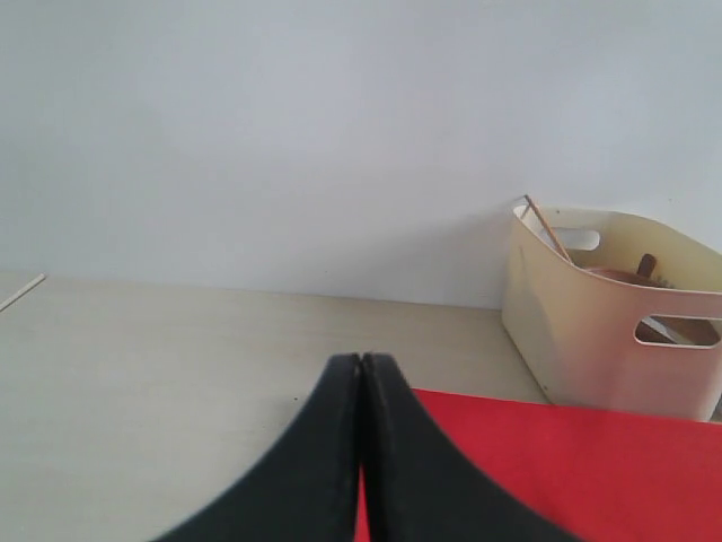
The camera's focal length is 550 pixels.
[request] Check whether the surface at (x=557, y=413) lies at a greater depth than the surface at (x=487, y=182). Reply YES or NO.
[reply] NO
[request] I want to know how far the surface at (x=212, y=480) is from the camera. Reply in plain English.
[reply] The surface at (x=212, y=480) sits 40.1 cm from the camera.
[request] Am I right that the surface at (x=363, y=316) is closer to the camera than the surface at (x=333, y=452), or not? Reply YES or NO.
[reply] NO
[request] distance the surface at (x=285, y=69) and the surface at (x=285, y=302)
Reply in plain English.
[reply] The distance of the surface at (x=285, y=69) from the surface at (x=285, y=302) is about 27.1 cm.
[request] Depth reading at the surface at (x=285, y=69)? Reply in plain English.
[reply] From the lens, the surface at (x=285, y=69) is about 59.7 cm away.
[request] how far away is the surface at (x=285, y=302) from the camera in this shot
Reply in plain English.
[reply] From the viewpoint of this photo, the surface at (x=285, y=302) is 67.9 cm away.
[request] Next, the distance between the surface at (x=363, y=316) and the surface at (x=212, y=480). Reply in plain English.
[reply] Straight-line distance, the surface at (x=363, y=316) to the surface at (x=212, y=480): 29.0 cm.
